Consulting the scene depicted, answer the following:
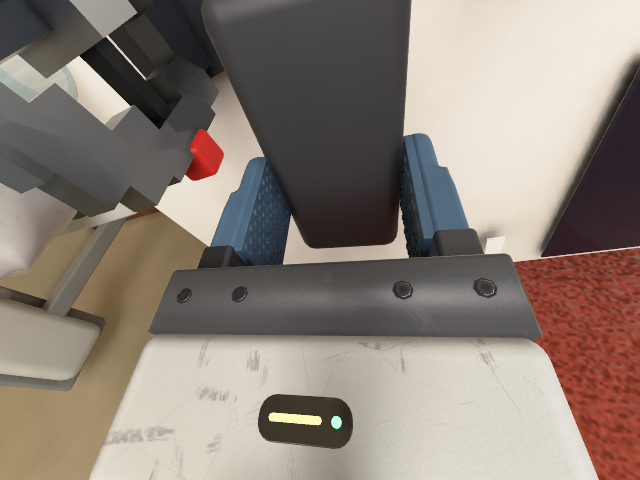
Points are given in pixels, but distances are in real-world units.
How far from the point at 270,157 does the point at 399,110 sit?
53 millimetres

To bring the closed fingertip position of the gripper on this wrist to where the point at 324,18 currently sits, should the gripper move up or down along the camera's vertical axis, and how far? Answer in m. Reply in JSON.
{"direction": "up", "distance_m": 0.029}

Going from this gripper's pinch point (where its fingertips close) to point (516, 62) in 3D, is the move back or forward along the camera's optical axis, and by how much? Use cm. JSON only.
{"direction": "forward", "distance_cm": 6.4}

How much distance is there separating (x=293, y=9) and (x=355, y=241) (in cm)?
11.1

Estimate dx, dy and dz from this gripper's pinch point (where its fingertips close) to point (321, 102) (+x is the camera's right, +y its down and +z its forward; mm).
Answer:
(-9, -16, -40)

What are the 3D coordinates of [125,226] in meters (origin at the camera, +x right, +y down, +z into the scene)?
(-1.253, -0.087, 1.652)

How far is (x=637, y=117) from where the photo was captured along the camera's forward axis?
0.205m

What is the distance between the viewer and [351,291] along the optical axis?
2.53 inches

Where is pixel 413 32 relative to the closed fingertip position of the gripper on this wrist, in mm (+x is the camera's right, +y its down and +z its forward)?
(57, -115, 53)

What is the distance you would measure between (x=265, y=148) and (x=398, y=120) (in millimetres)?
53

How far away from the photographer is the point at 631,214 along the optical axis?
29.4 cm

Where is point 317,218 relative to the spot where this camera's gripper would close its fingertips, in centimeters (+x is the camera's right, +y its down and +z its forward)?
(-1.0, 1.9, 1.2)

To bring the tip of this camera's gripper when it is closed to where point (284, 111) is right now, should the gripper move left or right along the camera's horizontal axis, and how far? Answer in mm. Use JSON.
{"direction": "left", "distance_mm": 22}

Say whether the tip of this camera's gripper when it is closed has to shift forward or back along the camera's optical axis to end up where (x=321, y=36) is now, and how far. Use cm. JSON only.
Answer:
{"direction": "back", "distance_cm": 5.5}

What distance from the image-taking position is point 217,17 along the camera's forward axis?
0.071 metres

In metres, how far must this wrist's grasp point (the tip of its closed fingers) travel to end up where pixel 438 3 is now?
0.147

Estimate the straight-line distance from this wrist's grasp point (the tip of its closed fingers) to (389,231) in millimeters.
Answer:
44

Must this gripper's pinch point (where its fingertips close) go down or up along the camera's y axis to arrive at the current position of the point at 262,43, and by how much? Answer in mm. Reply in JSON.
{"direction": "up", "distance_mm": 26}

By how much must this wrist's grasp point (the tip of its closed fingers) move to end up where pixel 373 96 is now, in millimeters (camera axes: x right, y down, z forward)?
(9, -17, -43)

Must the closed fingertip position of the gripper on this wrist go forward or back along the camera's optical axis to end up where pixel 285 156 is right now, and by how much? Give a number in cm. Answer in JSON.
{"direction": "back", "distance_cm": 2.1}
